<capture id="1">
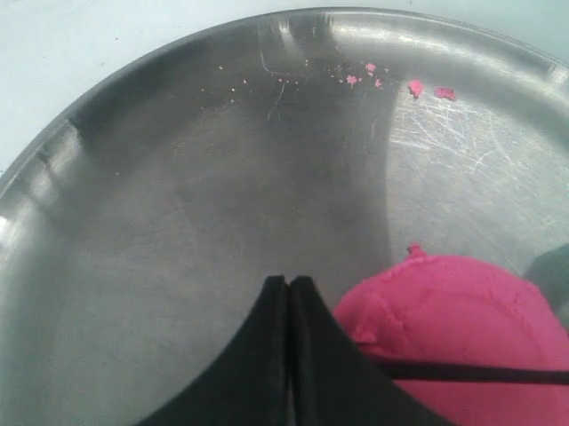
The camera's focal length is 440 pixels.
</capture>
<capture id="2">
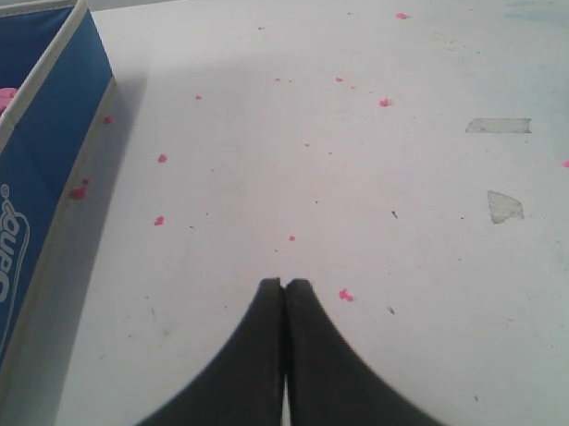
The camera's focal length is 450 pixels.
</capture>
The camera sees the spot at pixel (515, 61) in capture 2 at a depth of 447 millimetres.
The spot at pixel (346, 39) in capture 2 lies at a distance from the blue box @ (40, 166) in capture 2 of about 348 millimetres.
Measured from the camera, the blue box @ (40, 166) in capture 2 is 320 millimetres away.
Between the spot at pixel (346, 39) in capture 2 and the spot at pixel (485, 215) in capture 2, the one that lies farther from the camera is the spot at pixel (346, 39) in capture 2.
